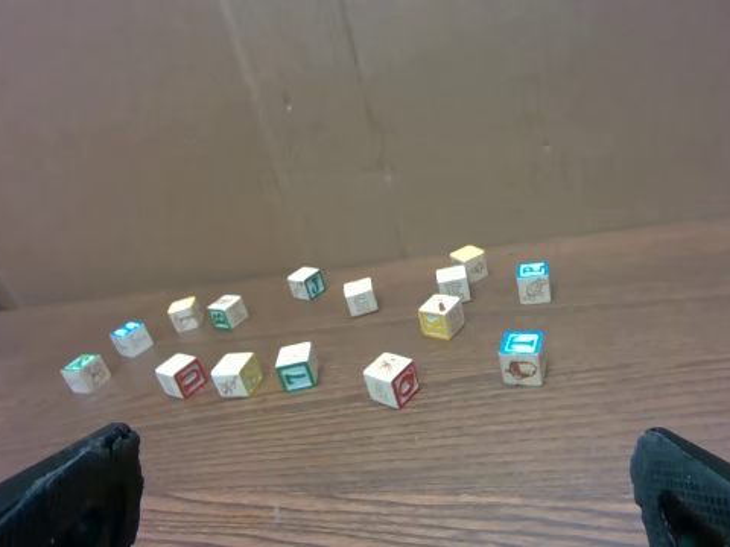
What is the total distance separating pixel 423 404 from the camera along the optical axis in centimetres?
38.9

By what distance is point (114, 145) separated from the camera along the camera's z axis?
71.9 cm

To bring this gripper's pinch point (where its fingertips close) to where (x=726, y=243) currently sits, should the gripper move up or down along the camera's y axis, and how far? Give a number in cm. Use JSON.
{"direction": "up", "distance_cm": 6.5}

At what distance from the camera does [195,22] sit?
1.955 ft

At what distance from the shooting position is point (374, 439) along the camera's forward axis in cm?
36.9

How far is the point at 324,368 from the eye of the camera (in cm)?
47.5

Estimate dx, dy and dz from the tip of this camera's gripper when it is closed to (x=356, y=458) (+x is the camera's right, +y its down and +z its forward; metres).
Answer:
(-0.012, 0.099, 0.264)

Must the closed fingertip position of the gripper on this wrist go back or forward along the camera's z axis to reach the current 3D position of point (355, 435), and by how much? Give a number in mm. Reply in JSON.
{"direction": "forward", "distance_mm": 286}

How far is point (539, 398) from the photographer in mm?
358

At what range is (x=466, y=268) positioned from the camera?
0.536 meters

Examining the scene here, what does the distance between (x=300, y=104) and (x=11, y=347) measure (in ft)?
1.819

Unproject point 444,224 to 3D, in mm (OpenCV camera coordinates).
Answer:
(103, -63, 626)

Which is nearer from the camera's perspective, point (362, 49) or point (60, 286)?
point (362, 49)

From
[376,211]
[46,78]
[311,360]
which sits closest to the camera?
[311,360]

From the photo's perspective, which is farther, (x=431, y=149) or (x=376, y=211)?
(x=376, y=211)

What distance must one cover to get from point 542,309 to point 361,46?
350 millimetres

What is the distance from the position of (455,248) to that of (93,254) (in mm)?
603

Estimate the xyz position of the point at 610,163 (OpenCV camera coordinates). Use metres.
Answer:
(0.279, -0.125, 0.539)

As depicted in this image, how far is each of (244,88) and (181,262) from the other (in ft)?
0.987

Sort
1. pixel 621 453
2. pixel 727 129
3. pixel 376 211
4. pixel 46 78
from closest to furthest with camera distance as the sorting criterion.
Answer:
pixel 621 453 → pixel 727 129 → pixel 376 211 → pixel 46 78

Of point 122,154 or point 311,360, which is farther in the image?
point 122,154

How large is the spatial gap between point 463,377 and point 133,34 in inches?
22.74

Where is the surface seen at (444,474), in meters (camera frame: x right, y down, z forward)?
(0.053, 0.133, 0.321)

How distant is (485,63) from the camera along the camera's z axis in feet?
1.730

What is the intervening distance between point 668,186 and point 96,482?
1.996ft

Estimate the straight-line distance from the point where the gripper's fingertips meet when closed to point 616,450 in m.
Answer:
0.265

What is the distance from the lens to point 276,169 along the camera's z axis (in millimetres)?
657
